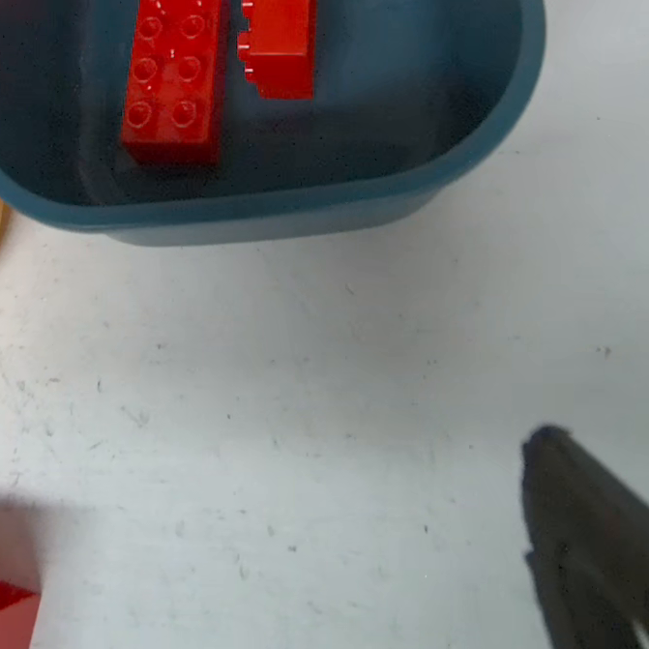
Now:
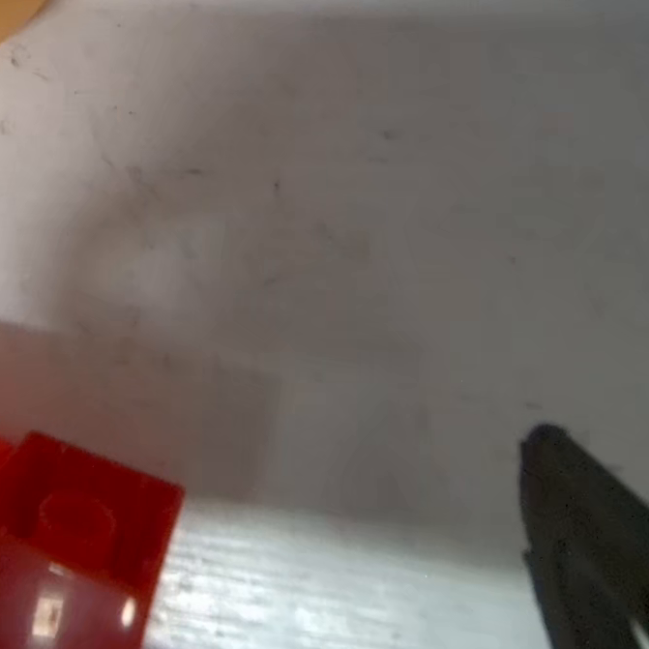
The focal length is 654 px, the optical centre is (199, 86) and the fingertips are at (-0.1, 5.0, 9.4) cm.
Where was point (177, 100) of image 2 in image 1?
[46, 337]
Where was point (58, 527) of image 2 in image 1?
out of view
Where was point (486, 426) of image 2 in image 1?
[217, 527]
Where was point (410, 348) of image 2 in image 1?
[174, 480]
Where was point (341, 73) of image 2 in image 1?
[135, 312]
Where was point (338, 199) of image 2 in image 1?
[133, 389]
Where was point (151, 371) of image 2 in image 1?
[24, 514]
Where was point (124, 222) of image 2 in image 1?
[13, 417]
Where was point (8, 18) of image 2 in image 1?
out of view
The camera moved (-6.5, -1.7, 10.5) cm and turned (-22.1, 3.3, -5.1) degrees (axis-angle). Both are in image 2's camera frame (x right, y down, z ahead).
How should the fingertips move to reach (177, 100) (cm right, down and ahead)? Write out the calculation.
Same point in image 1: (46, 337)
Lens distortion: small
Without the rotation = (46, 337) rotated by (22.1, -3.3, 5.1) degrees = (7, 60)
Disparity in x = 7 - 177 = -170 px
Pixels from centre = 7 - 199 = -192 px
Depth = (focal length × move right - pixels from centre × move ahead) / disparity = (654 × (-6.5) - (-192) × 10.5) / (-170) = (-4251 - (-2016)) / (-170) = -2235 / (-170) = 13.1 cm
Right of the camera = (x - centre x) × depth / focal length = (177 - 199) × 13.1 / 654 = -0.4 cm
Down from the camera = (y - centre y) × depth / focal length = (100 - 86) × 13.1 / 654 = 0.3 cm
Offset = (right, down, depth) - fingertips = (-0.4, 0.3, 13.1) - (-0.1, 5.0, 9.4) = (-0.3, -4.7, 3.7) cm
Between the fingers? no
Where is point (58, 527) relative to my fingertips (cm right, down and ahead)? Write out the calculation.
Same point in image 1: out of view, so can't triangulate
Estimated depth ≈ 10.0 cm
Right of the camera ≈ -2.2 cm
Down from the camera ≈ 6.3 cm
Offset = (right, down, depth) - fingertips = (-2.2, 6.3, 10.0) - (-0.1, 5.0, 9.4) = (-2.1, 1.3, 0.6) cm
Between the fingers? maybe
